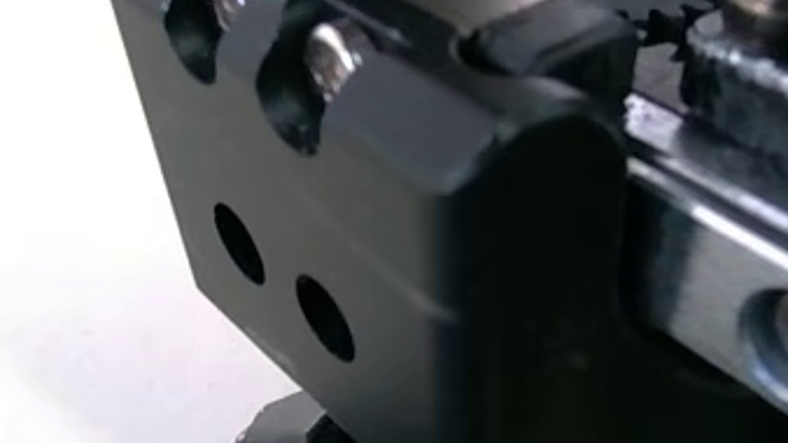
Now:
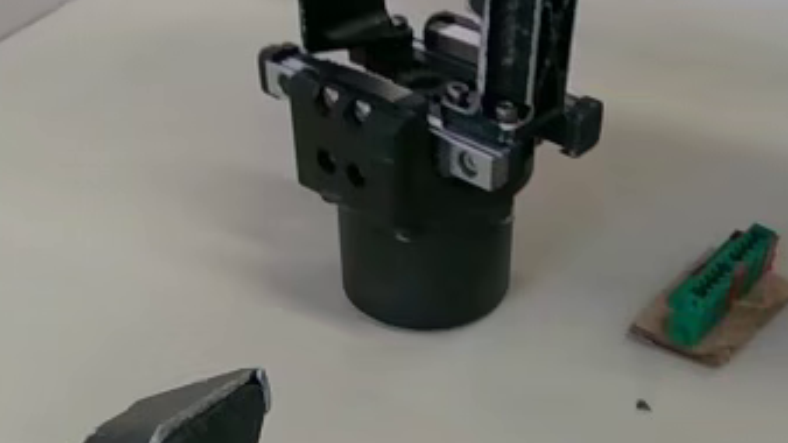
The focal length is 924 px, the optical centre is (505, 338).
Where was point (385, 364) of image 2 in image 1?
out of view
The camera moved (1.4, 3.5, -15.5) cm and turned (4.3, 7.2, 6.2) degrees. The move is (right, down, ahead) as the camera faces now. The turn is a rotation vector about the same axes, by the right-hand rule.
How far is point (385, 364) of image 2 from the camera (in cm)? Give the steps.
In image 1: out of view, so can't triangulate
Depth by eye ≈ 24.7 cm
